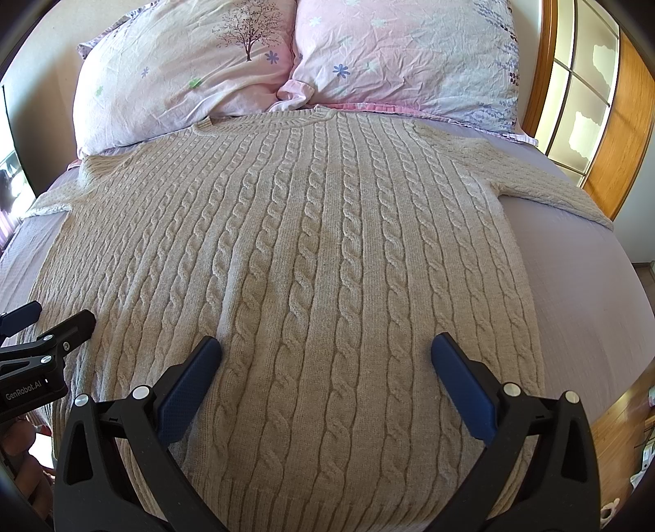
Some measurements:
1. I'm wondering how far the spot at pixel column 175, row 105 is from the sweater at column 501, row 290. (in metres) Digits only.
0.513
2. How much is the distance from the spot at pixel column 421, row 185 to the spot at pixel column 123, row 327 in metres? Digits only.
0.202
3. distance from the spot at pixel column 401, row 386 to the spot at pixel column 316, row 278 in metres? Digits only.
0.060
4. Looking at this photo, is the spot at pixel column 316, row 278 farther from the camera than the spot at pixel column 421, row 185? Yes or no?
no
5. Estimate the distance from the camera to the sweater at column 501, row 290. (in metres) Digits only.
0.109
6. Roughly how far is the spot at pixel column 286, row 229 from the spot at pixel column 224, row 215 in the actual scene in metres? Digits only.
0.043
7. What's the distance to the spot at pixel column 123, row 327 from the camera position in metres? Digits only.
0.094
